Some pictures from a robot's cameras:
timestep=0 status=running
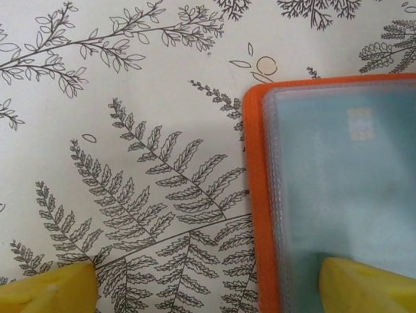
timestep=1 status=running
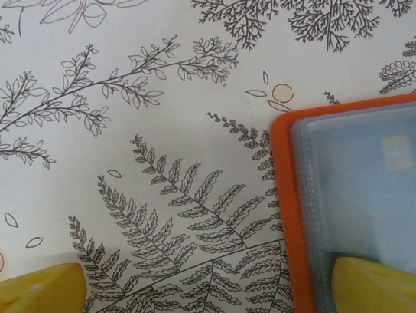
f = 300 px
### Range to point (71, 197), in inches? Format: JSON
{"estimate_in": 4.3}

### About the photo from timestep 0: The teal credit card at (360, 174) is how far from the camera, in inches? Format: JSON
{"estimate_in": 3.8}

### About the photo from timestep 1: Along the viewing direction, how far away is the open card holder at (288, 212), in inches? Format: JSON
{"estimate_in": 4.1}

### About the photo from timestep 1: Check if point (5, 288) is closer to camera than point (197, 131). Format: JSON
{"estimate": true}

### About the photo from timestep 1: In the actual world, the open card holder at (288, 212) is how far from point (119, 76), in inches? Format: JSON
{"estimate_in": 3.1}

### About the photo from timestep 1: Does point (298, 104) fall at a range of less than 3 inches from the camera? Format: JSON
{"estimate": false}

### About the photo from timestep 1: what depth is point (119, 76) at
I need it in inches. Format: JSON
{"estimate_in": 4.5}

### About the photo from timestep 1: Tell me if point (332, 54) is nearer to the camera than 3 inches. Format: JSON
{"estimate": false}

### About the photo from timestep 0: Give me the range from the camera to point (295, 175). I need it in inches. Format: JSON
{"estimate_in": 3.9}

